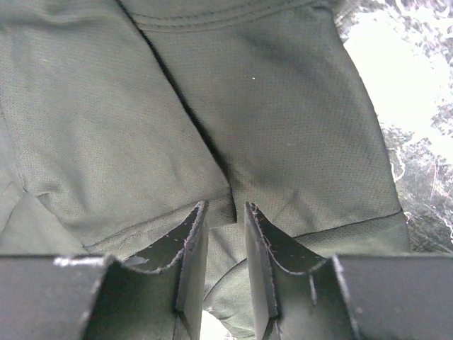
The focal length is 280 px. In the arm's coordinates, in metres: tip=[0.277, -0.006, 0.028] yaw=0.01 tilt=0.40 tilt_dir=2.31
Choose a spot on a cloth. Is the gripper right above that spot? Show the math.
Cloth: pixel (145, 109)
Spot straight below the gripper: (235, 187)
Gap right in the picture ≈ -0.050 m
Gap up in the picture ≈ 0.044 m
Picture right, in the arm's axes = (cos(yaw), sin(yaw)) = (cos(0.01), sin(0.01)) = (1.000, 0.010)
Picture up, in the arm's axes = (-sin(yaw), cos(yaw)) = (-0.010, 1.000)
Move = gap right × picture right + gap up × picture up = -0.050 × (1.000, 0.010) + 0.044 × (-0.010, 1.000) = (-0.050, 0.043) m
Target = tip + move = (0.277, -0.006) + (-0.050, 0.043) = (0.227, 0.037) m
Length of the move = √((-0.050)² + 0.043²) = 0.066 m
Lined up (within 0.02 m)? 0.066 ≥ 0.02, so no
